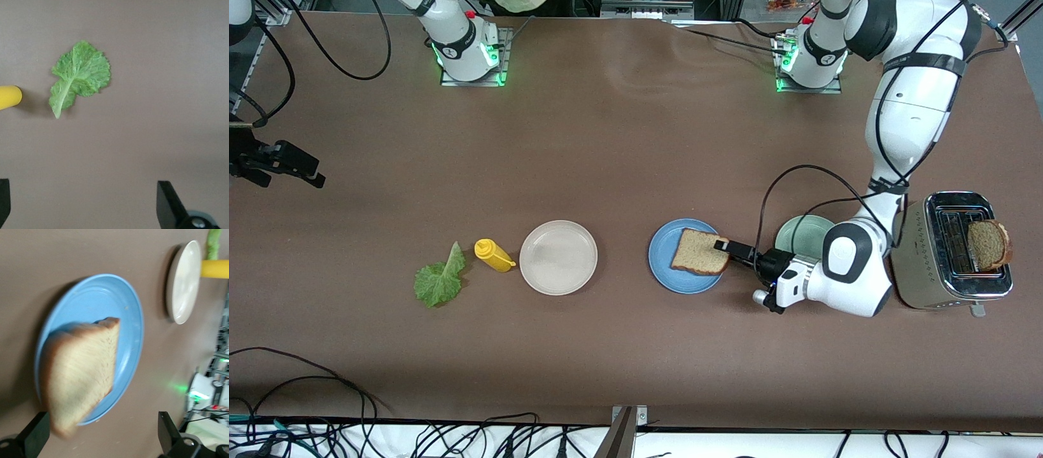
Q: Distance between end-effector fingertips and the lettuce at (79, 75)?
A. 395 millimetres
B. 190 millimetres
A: A
